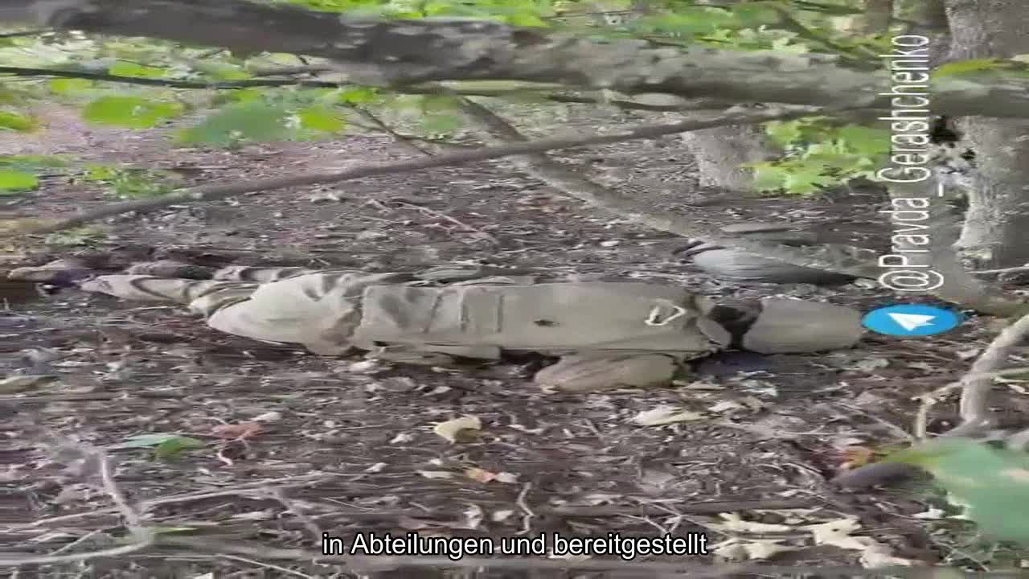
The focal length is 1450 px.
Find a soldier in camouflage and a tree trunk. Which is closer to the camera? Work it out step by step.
Soldier in camouflage: pixel (485, 318), depth ~ 301.7 cm
Tree trunk: pixel (727, 156), depth ~ 410.1 cm
Compare the depths: 301.7 < 410.1
Closer: soldier in camouflage
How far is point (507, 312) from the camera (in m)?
3.022
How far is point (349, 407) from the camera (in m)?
2.927
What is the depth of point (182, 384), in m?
3.063
